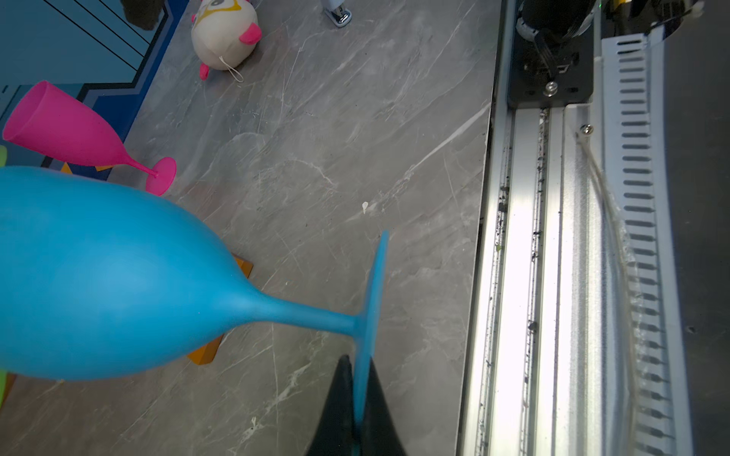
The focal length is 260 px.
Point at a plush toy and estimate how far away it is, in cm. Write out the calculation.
Pixel: (226, 32)
Edge pixels: (192, 42), (259, 27)
Apparent span = √((259 - 192)² + (42 - 27)²) = 69 px
Actual span ≈ 11.2 cm
Depth = focal length × actual span / apparent span = 260 × 11.2 / 69 = 42.2 cm
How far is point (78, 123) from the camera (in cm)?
33.3
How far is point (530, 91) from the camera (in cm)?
26.6
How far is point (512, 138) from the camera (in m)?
0.266
